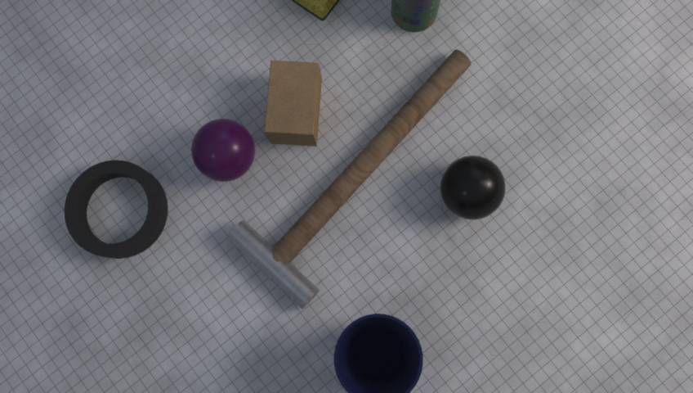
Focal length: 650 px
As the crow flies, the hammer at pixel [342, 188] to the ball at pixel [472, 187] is 14 cm.
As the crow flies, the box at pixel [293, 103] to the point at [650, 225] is 40 cm.
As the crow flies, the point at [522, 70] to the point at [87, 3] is 51 cm.
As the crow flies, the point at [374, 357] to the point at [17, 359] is 38 cm.
